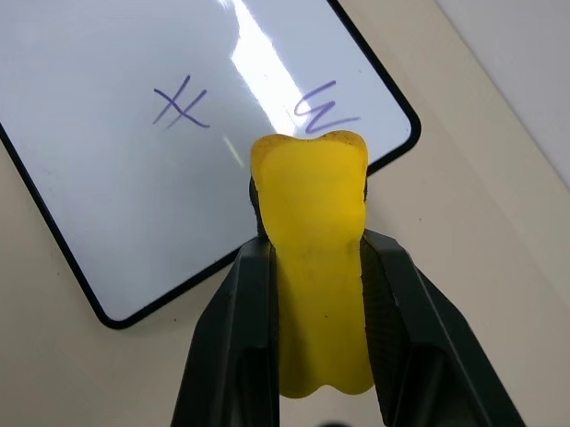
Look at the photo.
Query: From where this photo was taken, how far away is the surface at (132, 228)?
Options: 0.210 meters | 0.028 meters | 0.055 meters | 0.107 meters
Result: 0.210 meters
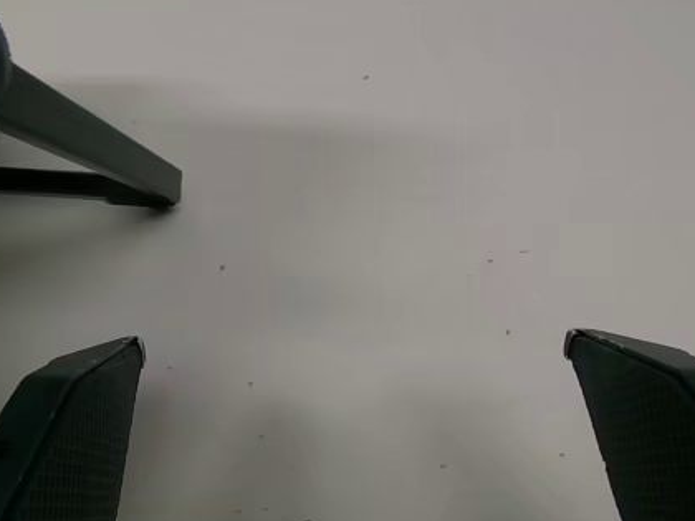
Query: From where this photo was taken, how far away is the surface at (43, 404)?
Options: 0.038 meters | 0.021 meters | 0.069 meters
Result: 0.069 meters
